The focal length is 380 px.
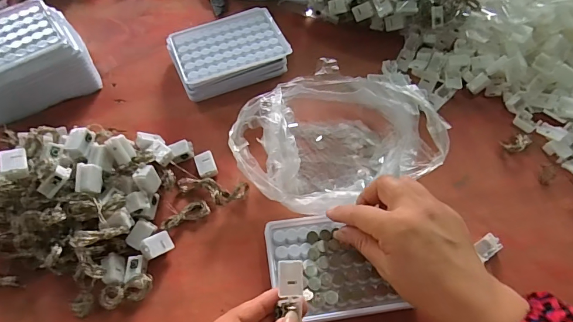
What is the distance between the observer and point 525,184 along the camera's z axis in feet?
1.399

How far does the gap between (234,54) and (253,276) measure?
0.833ft

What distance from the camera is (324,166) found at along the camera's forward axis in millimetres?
427

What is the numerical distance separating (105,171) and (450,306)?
320 mm

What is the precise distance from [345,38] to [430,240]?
1.116 ft

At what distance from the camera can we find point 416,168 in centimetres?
38.5

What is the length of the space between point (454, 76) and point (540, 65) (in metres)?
0.096

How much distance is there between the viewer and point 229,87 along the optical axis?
465mm

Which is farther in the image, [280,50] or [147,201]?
[280,50]

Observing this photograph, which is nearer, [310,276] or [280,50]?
[310,276]

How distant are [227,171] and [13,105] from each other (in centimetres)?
25.6

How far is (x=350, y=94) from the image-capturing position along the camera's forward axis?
44.1 centimetres

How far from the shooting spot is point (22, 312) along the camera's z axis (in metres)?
0.339

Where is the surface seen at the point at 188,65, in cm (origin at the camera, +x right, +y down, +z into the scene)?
(-11.4, -11.1, 44.6)

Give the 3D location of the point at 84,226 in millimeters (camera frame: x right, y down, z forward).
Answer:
(-188, 61, 355)

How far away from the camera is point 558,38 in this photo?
473mm

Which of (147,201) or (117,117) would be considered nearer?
(147,201)

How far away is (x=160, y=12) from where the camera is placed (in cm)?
55.6

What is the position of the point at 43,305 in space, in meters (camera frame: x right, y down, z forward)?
(-0.219, 0.130, 0.343)

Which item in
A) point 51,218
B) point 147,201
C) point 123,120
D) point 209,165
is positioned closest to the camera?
point 51,218

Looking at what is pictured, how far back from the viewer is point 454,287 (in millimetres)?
271

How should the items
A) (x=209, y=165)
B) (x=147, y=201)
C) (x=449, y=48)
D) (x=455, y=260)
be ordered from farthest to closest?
(x=449, y=48)
(x=209, y=165)
(x=147, y=201)
(x=455, y=260)

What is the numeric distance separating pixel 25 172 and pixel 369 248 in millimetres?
302
